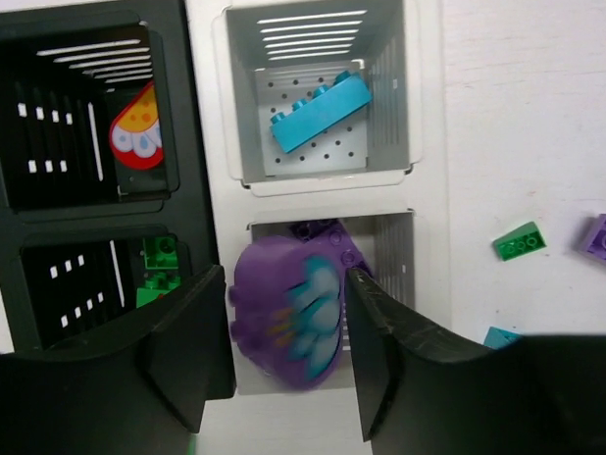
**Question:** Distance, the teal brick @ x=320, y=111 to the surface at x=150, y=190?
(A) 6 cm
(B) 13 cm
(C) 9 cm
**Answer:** B

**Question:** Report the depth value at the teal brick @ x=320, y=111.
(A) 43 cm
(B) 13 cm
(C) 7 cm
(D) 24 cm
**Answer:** D

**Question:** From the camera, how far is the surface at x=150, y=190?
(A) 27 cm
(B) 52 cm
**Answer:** A

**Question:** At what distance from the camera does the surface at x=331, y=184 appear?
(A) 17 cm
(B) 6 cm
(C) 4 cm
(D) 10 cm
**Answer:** A

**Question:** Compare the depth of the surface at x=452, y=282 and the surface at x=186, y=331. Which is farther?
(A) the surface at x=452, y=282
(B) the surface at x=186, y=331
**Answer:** A

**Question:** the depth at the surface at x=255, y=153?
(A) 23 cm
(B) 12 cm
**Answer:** A

